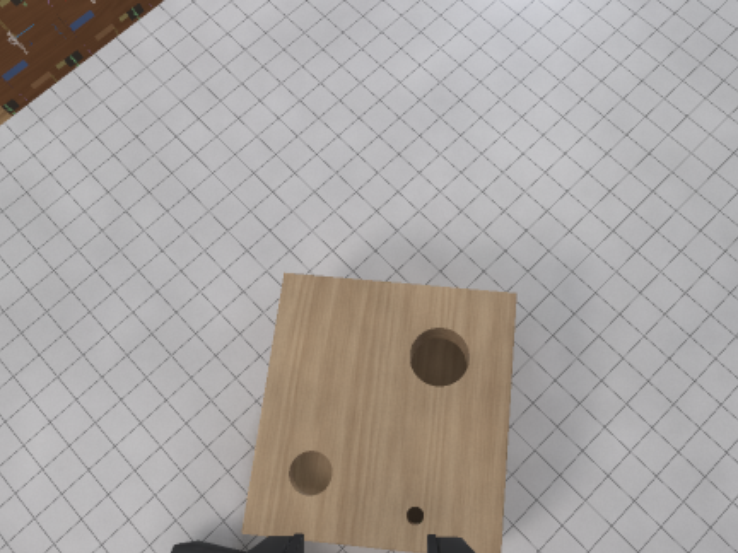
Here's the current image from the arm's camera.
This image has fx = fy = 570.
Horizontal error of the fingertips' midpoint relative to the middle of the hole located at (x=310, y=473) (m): 0.03
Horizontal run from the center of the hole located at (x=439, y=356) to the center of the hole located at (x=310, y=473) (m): 0.06
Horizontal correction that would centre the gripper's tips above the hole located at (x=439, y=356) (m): 0.06
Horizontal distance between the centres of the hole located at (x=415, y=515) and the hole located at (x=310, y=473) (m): 0.04
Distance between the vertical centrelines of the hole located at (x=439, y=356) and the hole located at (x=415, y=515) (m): 0.05
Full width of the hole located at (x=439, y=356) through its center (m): 0.02
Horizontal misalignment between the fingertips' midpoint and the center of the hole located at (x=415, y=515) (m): 0.01
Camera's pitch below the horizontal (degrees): 70
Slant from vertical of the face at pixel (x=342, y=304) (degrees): 90
